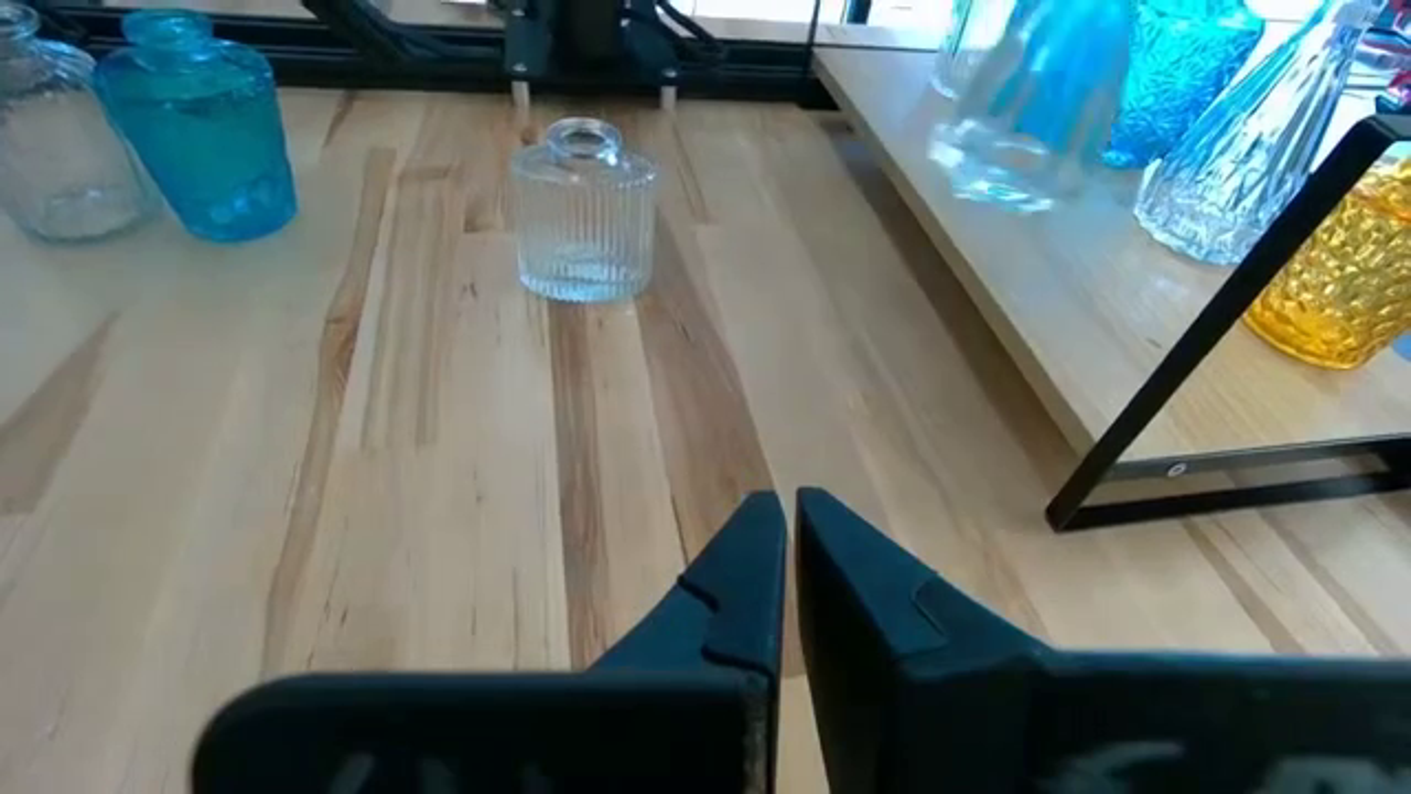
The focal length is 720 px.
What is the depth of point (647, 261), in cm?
37.3
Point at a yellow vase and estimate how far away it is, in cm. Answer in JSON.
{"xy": [1330, 312], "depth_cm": 32.0}
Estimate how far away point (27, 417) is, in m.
0.28
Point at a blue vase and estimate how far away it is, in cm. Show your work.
Position in the image: (184, 84)
Edges: (144, 162), (272, 75)
Span in the image = √((272 − 144)² + (162 − 75)²) = 155 px
Physical span ≈ 7.1 cm
Depth = focal length × physical span / span in the image = 720 × 7.1 / 155 = 33.0 cm
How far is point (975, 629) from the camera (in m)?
0.06
